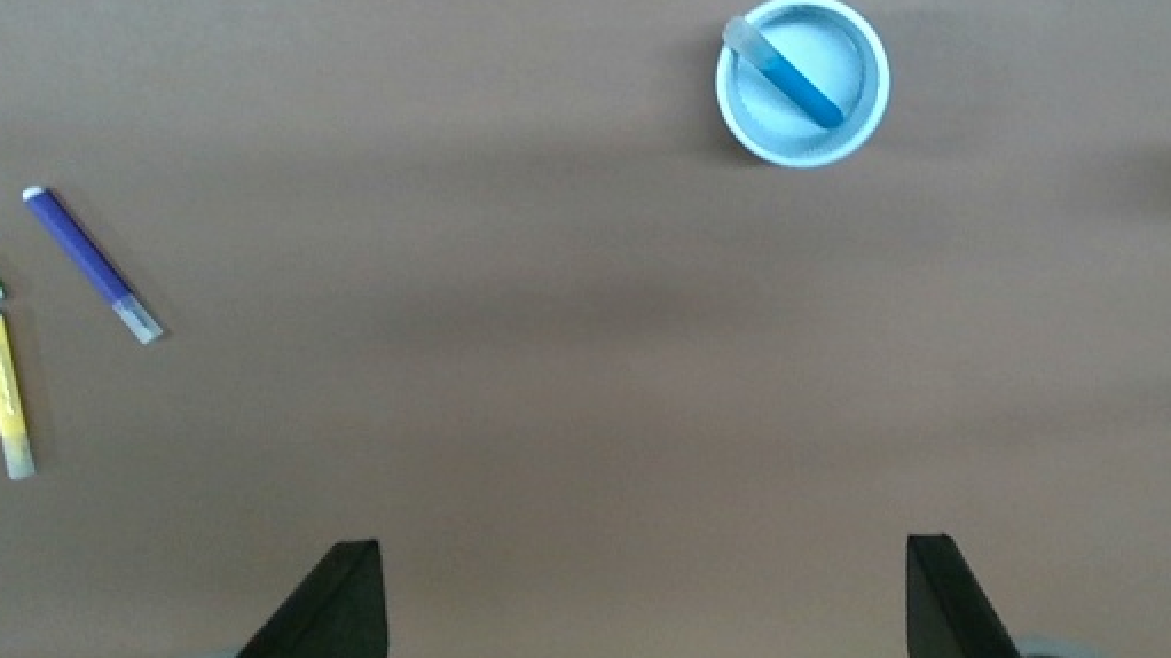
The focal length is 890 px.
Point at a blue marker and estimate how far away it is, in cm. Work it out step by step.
Location: (49, 212)
Opposite edges: (31, 188), (155, 338)
Apparent size = sqrt((155 - 31)^2 + (338 - 188)^2) = 195 px
Physical size: about 13.2 cm
Distance from the camera = focal length * physical size / apparent size = 890 * 13.2 / 195 = 60.2 cm
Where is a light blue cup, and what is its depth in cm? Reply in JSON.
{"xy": [814, 30], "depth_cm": 52.0}
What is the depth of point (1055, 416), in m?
0.592
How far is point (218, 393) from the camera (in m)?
0.646
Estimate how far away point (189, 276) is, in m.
0.627
